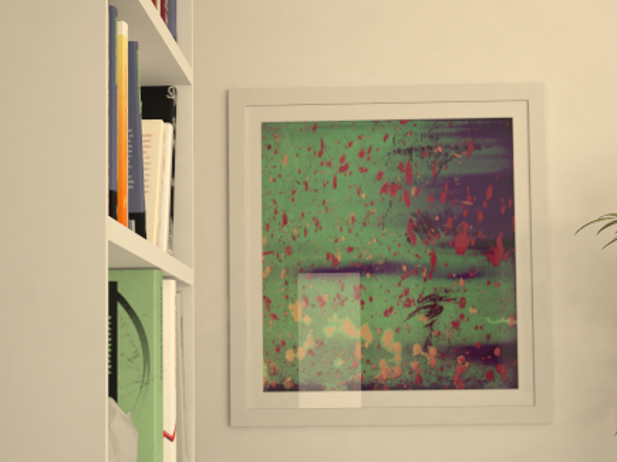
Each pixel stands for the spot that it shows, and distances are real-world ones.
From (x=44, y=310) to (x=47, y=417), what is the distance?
0.42 ft

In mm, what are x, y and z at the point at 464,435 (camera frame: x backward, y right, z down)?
(-3181, 397, 522)

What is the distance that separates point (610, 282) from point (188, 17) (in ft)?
4.77

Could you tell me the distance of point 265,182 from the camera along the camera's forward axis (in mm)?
3279

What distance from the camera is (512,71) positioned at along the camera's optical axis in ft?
10.8

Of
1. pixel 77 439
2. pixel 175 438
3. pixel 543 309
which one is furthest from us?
pixel 543 309

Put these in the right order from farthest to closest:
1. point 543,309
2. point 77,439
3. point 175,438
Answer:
point 543,309 > point 175,438 > point 77,439

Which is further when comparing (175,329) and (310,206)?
(310,206)

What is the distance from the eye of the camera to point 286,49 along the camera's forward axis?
3335 mm

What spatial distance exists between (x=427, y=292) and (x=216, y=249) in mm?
555

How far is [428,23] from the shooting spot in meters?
3.32

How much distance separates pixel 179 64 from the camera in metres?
2.12

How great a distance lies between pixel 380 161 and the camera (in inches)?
129

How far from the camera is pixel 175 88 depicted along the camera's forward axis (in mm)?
2226

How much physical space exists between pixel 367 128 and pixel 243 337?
2.06 ft

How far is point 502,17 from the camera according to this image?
3311 mm

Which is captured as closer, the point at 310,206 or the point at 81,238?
the point at 81,238

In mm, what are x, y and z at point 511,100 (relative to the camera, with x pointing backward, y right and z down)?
(-3267, 523, -336)

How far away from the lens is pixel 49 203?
1.53 meters

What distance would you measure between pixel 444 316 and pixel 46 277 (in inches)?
71.7

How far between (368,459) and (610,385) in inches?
25.3

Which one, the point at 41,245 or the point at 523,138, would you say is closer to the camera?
the point at 41,245

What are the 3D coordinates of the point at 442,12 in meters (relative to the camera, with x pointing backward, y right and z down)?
(-3.32, 0.35, -0.57)
